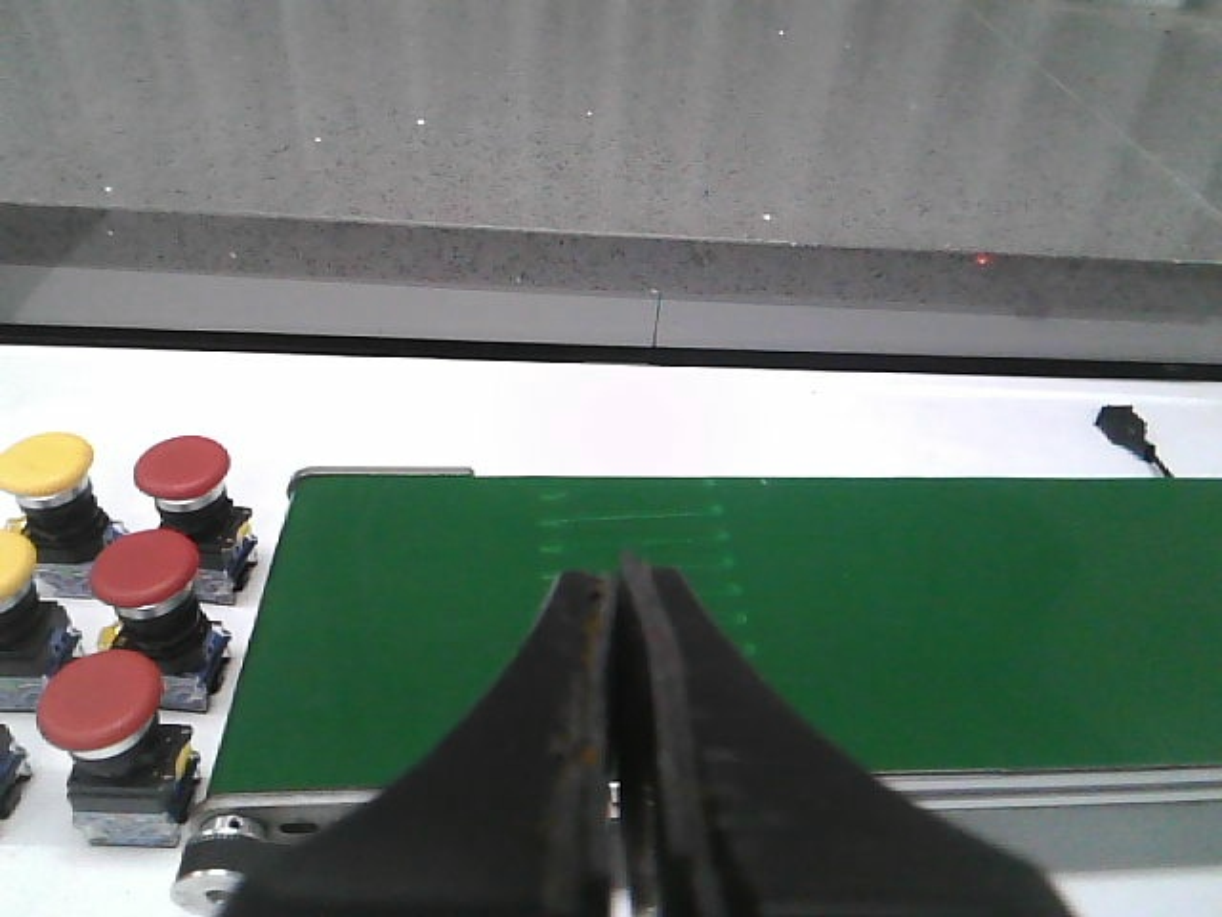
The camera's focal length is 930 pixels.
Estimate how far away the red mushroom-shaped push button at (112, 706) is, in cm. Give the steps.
Physical span ≈ 3.7 cm
Edges: (55, 678), (149, 725)
Span in pixels = √((149 − 55)² + (725 − 678)²) = 105 px
Depth = focal length × physical span ÷ span in pixels = 930 × 3.7 ÷ 105 = 32.8 cm
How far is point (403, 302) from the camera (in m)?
0.589
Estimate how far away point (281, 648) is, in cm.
34.2
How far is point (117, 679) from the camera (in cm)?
32.0
